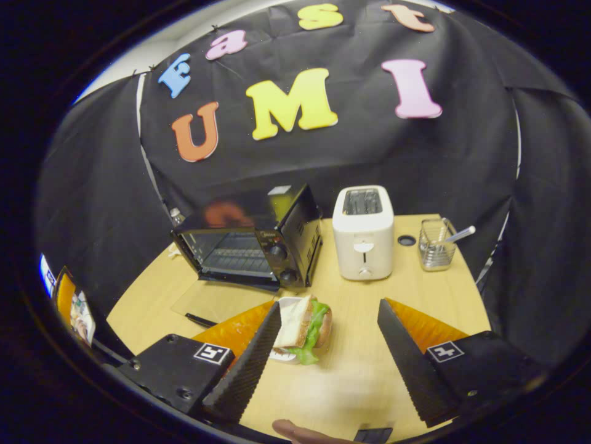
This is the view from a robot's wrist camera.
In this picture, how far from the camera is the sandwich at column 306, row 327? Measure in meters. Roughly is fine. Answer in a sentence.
The camera sees the sandwich at column 306, row 327 at a depth of 0.23 meters.
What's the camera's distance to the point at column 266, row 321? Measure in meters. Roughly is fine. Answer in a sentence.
The estimated depth of the point at column 266, row 321 from the camera is 0.11 meters.
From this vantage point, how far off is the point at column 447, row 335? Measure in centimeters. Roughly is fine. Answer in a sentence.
The distance between the lens and the point at column 447, row 335 is 6 centimeters.
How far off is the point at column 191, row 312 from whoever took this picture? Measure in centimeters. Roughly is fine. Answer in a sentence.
Relative to the camera, the point at column 191, row 312 sits at a depth of 42 centimeters.
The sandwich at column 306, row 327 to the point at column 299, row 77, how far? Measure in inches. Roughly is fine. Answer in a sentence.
The Euclidean distance from the sandwich at column 306, row 327 to the point at column 299, row 77 measures 34 inches.
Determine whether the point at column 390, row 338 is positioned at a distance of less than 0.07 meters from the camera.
No.
